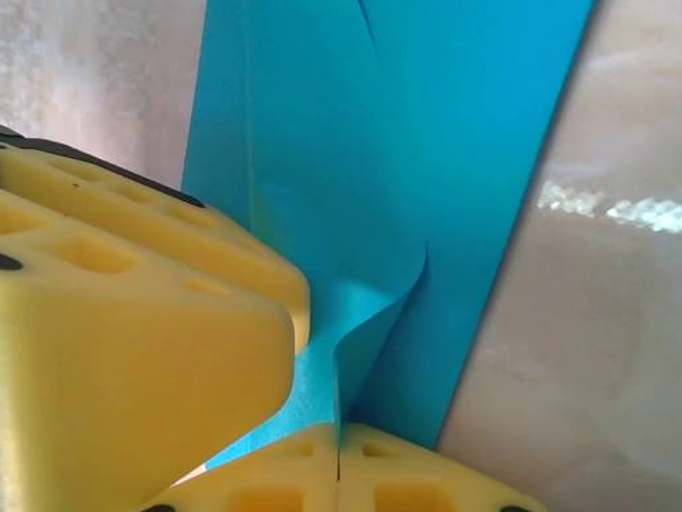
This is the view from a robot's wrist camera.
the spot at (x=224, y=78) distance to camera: 11.8 cm.
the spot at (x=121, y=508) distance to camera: 6.2 cm.
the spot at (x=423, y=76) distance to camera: 7.8 cm.
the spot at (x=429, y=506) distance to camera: 7.1 cm.
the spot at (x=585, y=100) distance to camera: 6.2 cm.
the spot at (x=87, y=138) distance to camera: 19.0 cm.
